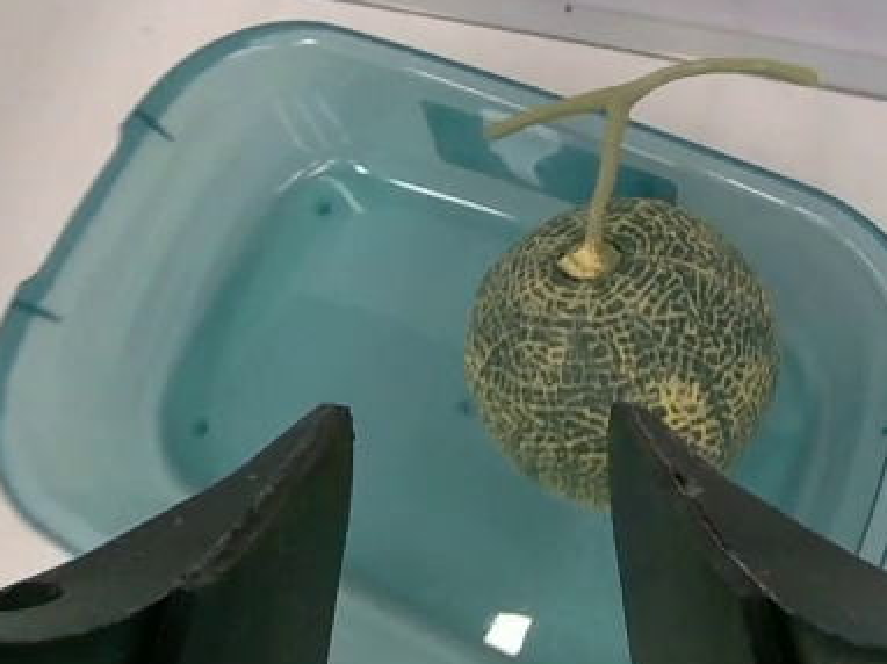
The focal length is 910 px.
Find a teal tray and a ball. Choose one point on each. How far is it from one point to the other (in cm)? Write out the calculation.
Teal tray: pixel (110, 335), depth ~ 42.5 cm
Ball: pixel (623, 349), depth ~ 28.6 cm
Difference in the image plane ~ 22.1 cm
Depth difference = 42.5 - 28.6 = 13.9 cm
Distance = sqrt(difference in the image plane**2 + depth difference**2) = sqrt(22.1**2 + 13.9**2) = 26.1 cm
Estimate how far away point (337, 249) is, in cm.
46.9
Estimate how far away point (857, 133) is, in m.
0.444
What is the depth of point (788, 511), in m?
0.387
